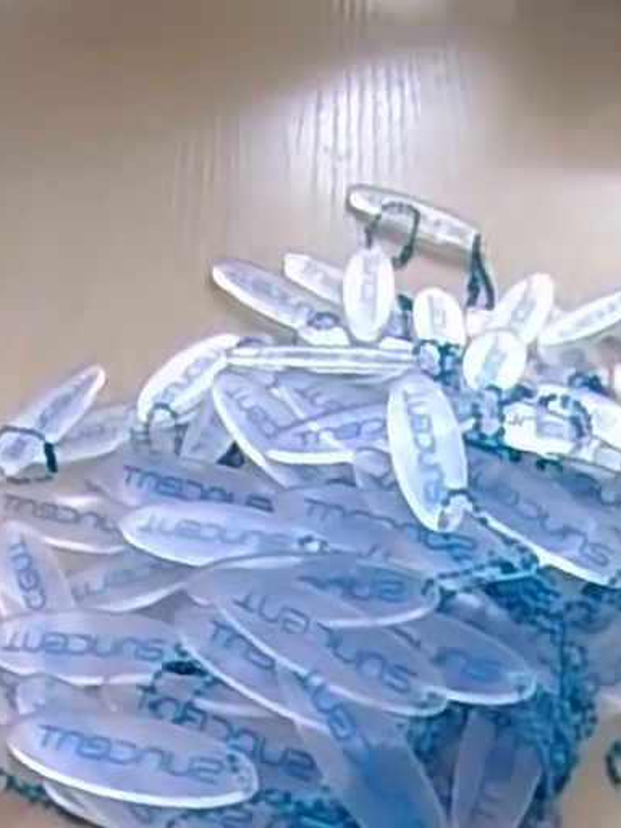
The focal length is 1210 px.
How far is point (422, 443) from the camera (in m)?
0.299
